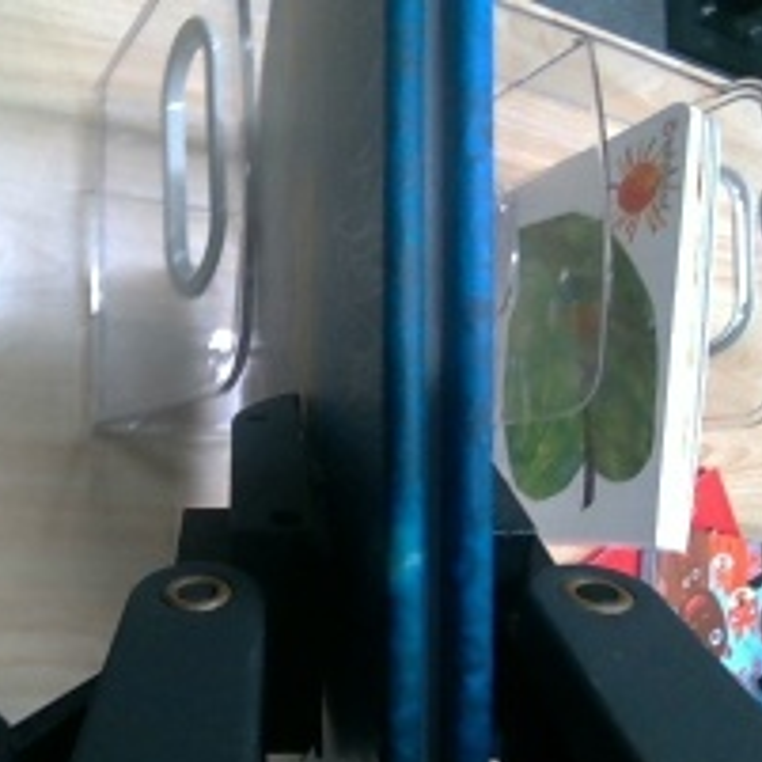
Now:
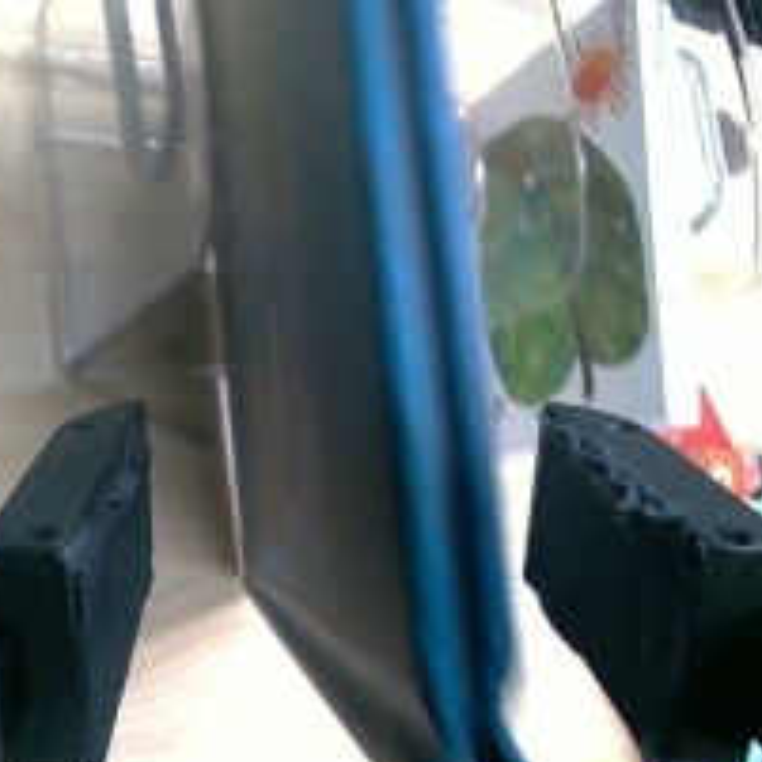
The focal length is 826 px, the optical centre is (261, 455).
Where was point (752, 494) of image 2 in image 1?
[751, 582]
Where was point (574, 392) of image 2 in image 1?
[574, 496]
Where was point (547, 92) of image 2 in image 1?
[591, 193]
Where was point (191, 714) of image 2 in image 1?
hidden
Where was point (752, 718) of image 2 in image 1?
on the gripper
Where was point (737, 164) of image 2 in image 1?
out of view
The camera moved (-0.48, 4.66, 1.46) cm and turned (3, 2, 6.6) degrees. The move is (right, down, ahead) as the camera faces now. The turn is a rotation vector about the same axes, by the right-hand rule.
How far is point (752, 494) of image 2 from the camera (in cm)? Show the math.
Same point in image 1: (751, 582)
Lens distortion: small
With the camera's turn undone = (751, 582) rotated by (-3, -2, -6.6) degrees = (730, 568)
Parallax in y = 568 - 494 = 74 px
Pixels from centre = 568 - 455 = 113 px
Depth = (focal length * move down - pixels from centre * move ahead) / parallax = (826 * 4.66 - 113 * 1.46) / 74 = (3849.16 - 164.98) / 74 = 3684.18 / 74 = 49.8 cm
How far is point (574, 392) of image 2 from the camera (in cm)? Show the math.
Same point in image 1: (574, 496)
Lens distortion: small
With the camera's turn undone = (574, 496) rotated by (-3, -2, -6.6) degrees = (547, 504)
Parallax in y = 504 - 392 = 112 px
Pixels from centre = 504 - 455 = 49 px
Depth = (focal length * move down - pixels from centre * move ahead) / parallax = (826 * 4.66 - 49 * 1.46) / 112 = (3849.16 - 71.54) / 112 = 3777.62 / 112 = 33.7 cm
